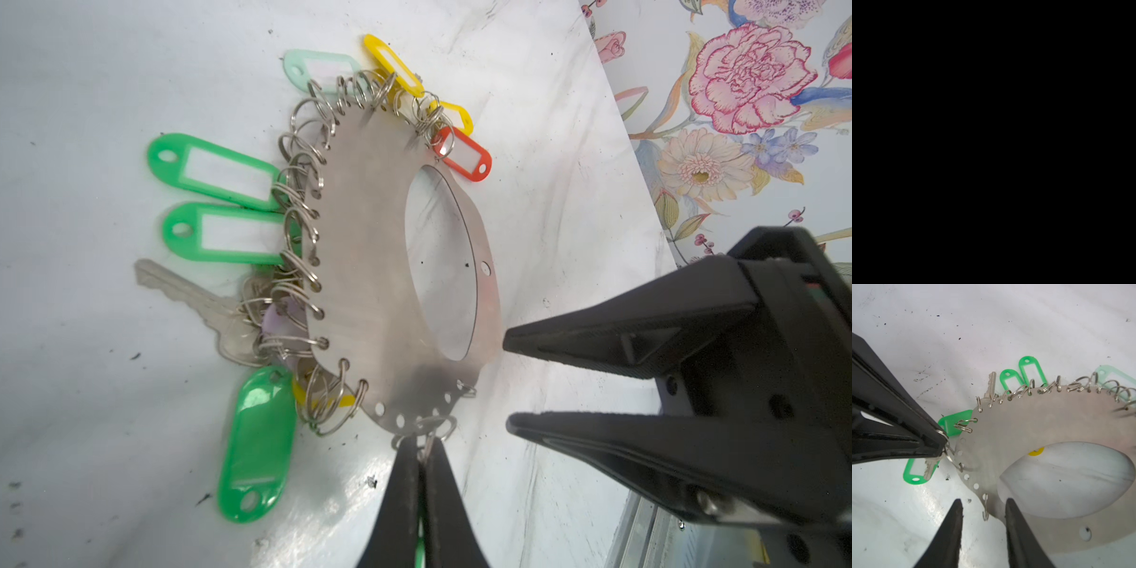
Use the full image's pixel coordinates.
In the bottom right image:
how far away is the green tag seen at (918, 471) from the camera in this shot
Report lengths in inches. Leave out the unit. 7
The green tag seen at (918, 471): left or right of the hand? left
